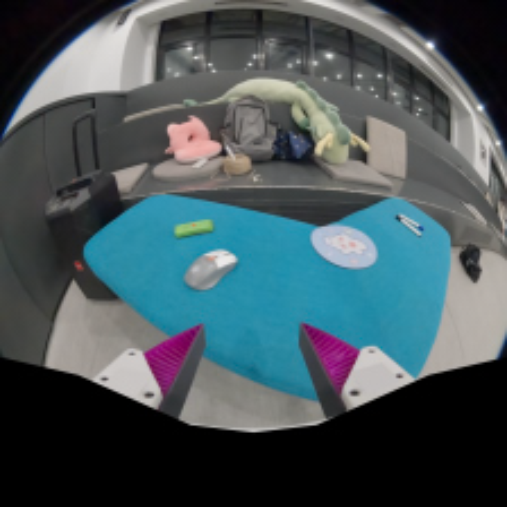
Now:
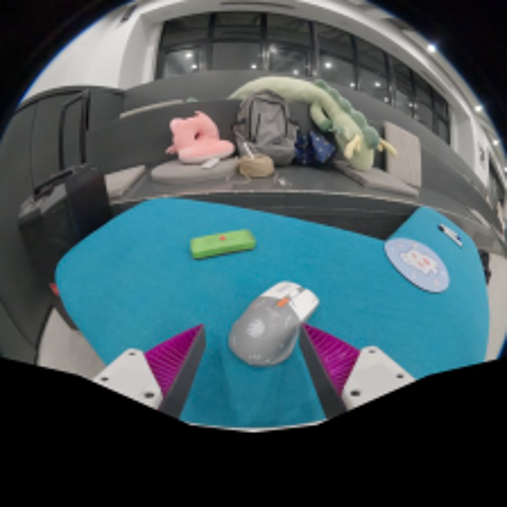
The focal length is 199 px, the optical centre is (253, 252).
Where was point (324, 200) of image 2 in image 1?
[287, 193]
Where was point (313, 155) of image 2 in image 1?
[290, 151]
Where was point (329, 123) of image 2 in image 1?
[307, 121]
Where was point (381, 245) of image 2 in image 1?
[311, 230]
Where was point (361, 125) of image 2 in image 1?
[334, 123]
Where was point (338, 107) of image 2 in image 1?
[315, 107]
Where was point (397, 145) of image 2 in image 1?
[379, 139]
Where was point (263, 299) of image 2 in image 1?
[202, 257]
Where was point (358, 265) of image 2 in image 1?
[280, 243]
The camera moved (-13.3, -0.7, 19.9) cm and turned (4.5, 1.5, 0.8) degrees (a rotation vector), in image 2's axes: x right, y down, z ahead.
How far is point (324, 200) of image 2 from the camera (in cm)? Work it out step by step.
Same point in image 1: (287, 193)
Lens distortion: too large to triangulate
Estimated depth ~ 67.7 cm
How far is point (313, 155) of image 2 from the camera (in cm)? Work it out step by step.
Same point in image 1: (290, 151)
Lens distortion: too large to triangulate
Estimated depth ~ 95.8 cm
